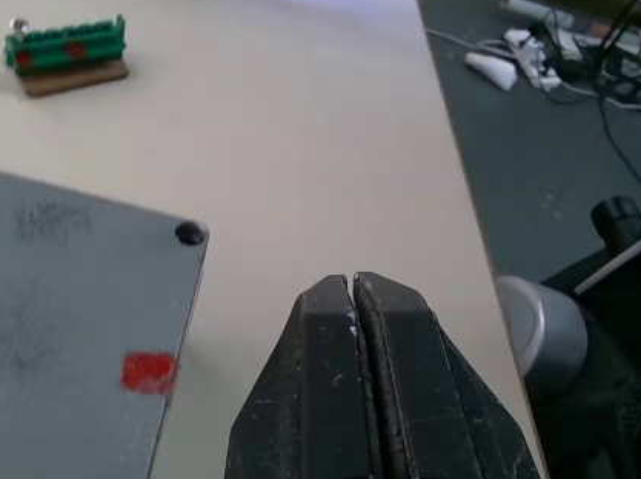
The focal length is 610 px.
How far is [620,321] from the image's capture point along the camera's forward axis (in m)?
0.401

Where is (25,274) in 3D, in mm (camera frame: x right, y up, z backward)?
(-66, -8, -132)

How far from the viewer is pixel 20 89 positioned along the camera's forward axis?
246mm

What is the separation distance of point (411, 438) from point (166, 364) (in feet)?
0.263

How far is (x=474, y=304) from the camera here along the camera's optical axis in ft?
0.828

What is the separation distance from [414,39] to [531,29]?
157.4 centimetres

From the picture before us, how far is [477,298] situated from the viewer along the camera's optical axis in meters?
0.256

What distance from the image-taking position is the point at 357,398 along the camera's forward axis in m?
0.066

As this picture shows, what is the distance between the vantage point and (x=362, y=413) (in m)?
0.064

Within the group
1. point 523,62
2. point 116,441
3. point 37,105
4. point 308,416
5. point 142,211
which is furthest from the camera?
point 523,62

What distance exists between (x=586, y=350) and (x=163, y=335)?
329 millimetres

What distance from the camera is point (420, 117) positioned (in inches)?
12.58

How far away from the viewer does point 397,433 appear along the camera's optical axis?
63 mm

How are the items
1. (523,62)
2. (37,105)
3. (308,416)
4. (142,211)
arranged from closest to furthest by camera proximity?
(308,416) → (142,211) → (37,105) → (523,62)

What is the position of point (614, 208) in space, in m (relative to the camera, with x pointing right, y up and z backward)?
(0.263, 0.028, -0.551)

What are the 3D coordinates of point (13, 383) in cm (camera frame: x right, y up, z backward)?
(-6.1, -2.9, -11.7)

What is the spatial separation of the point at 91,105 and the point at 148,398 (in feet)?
0.554

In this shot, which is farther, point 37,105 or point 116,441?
point 37,105

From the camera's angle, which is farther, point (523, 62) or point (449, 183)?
point (523, 62)

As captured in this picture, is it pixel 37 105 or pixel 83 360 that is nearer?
pixel 83 360

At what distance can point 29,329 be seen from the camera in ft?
0.408
